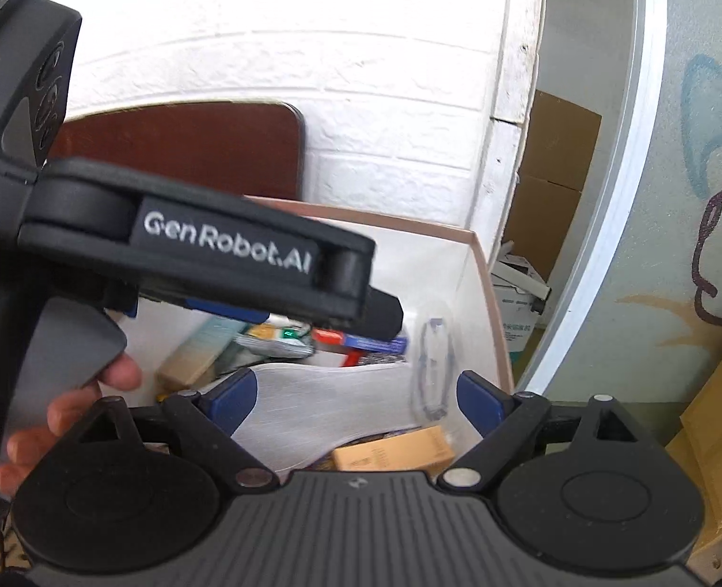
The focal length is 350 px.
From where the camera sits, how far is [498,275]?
1136mm

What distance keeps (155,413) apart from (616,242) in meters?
0.49

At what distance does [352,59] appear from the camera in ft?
1.12

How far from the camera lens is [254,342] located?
30.1 cm

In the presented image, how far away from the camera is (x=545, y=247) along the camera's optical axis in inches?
53.54

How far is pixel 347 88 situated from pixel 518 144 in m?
0.21

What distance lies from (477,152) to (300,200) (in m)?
0.22

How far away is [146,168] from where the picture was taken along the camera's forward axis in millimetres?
387

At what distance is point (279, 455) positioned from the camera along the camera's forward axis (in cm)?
22.5

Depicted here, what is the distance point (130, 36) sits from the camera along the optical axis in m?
0.32

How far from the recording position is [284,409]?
0.807 feet

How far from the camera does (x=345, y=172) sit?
416mm

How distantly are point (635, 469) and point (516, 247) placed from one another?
147.6 cm

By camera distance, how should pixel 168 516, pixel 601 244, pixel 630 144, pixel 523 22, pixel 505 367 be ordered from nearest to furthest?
pixel 168 516
pixel 505 367
pixel 523 22
pixel 630 144
pixel 601 244

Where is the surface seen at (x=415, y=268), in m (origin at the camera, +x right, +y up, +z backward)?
(0.060, 0.028, -0.384)

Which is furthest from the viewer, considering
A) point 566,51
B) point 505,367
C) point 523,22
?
point 566,51

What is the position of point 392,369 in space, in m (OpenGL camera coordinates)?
(0.025, -0.061, -0.281)

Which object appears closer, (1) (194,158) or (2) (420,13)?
(2) (420,13)

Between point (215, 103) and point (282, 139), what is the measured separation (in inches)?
3.79

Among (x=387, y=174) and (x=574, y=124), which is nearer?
(x=387, y=174)

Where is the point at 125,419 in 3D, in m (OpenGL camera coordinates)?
(-0.057, -0.031, -0.068)

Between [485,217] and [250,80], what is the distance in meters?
0.34

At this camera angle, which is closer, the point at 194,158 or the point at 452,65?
the point at 452,65
